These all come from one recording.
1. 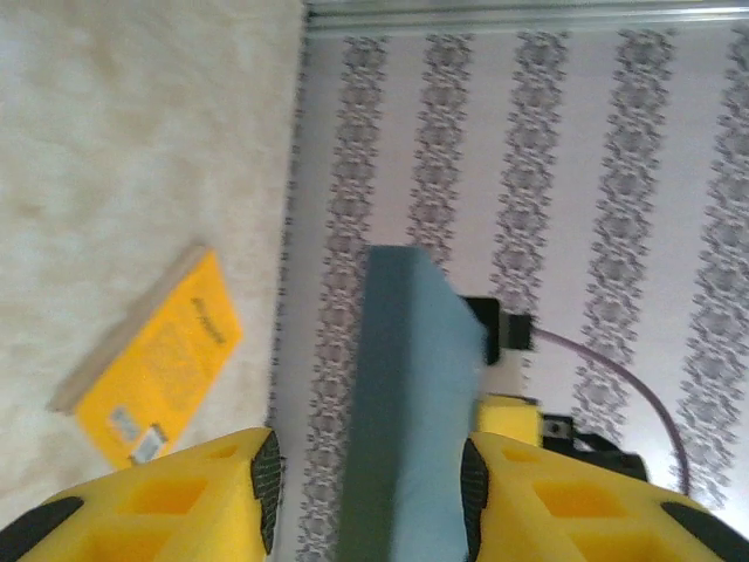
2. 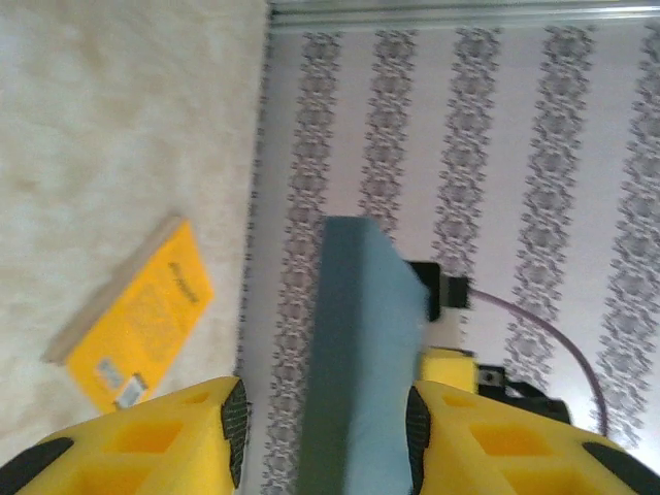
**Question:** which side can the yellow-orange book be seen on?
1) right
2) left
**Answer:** 2

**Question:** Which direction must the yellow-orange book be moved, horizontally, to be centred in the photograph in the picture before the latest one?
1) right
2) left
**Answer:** 1

